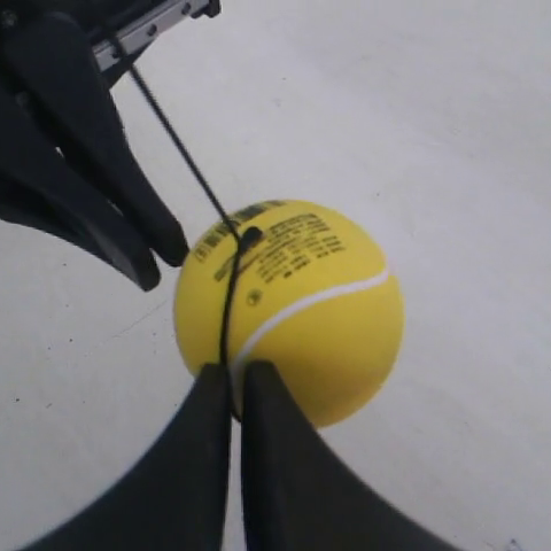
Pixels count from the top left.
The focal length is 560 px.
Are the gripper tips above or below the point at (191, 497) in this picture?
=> above
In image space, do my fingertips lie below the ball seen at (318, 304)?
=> yes
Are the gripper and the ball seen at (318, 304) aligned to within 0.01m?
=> no
